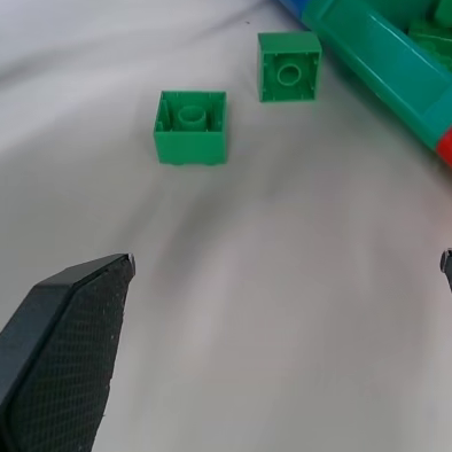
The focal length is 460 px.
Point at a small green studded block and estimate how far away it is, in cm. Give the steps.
Position in the image: (289, 53)
Endpoints: (290, 32), (290, 100)
Span in the image = 100 - 32 = 68 px
Physical span ≈ 3.7 cm
Depth = focal length * physical span / span in the image = 460 * 3.7 / 68 = 25.0 cm
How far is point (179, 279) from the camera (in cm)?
19.4
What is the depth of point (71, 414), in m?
0.070
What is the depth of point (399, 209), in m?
0.220
